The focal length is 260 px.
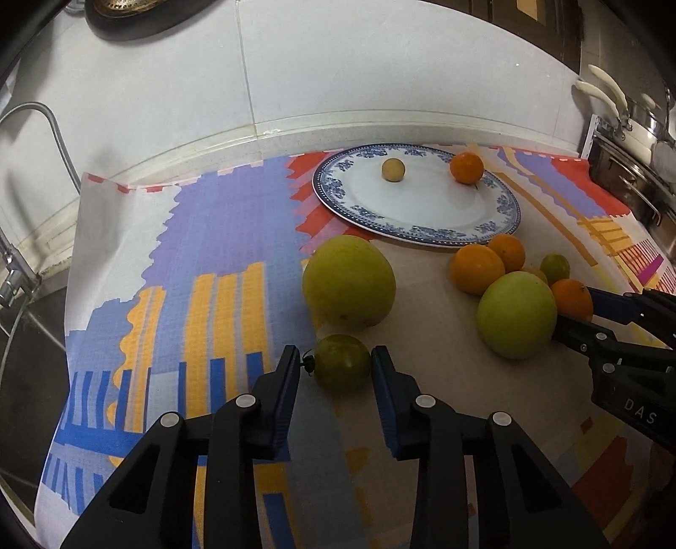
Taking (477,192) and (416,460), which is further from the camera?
(477,192)

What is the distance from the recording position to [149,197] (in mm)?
265

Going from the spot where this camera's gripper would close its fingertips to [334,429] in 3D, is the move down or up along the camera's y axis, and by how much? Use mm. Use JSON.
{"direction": "down", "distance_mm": 33}

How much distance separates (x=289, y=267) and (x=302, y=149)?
20.6 centimetres

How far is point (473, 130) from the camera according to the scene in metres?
0.315

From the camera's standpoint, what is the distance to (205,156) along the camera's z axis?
0.278 m

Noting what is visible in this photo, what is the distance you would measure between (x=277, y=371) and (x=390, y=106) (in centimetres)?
35.8

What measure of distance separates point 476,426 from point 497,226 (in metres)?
0.186

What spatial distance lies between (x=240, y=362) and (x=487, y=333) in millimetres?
138

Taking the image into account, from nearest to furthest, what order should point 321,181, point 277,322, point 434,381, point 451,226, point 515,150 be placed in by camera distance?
point 434,381 < point 277,322 < point 451,226 < point 321,181 < point 515,150

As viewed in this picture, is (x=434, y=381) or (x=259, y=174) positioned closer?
(x=434, y=381)

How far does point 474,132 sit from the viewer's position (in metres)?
0.317

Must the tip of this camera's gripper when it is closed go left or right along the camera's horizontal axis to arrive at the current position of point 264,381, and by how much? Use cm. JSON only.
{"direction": "left", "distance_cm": 2.5}

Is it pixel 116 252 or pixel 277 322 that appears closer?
pixel 277 322

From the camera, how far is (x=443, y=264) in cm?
17.7

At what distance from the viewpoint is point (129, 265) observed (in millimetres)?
203

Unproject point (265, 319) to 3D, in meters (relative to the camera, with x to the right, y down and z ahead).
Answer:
(-0.043, 0.020, 0.155)

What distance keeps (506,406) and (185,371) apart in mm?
184

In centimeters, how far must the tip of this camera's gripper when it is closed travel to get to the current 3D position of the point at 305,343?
2.1

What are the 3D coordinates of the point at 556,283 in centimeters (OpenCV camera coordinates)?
(14.9, -0.2, 12.8)

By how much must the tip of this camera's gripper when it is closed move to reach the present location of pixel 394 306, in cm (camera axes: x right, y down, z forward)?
(3.7, -2.3, 2.6)

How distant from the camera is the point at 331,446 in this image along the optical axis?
10.5cm

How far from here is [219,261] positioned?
0.635 feet

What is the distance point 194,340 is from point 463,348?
164mm

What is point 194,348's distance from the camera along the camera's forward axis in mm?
142

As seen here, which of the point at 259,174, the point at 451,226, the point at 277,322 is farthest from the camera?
the point at 259,174

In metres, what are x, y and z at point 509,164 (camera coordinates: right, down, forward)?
(0.286, -0.201, 0.321)
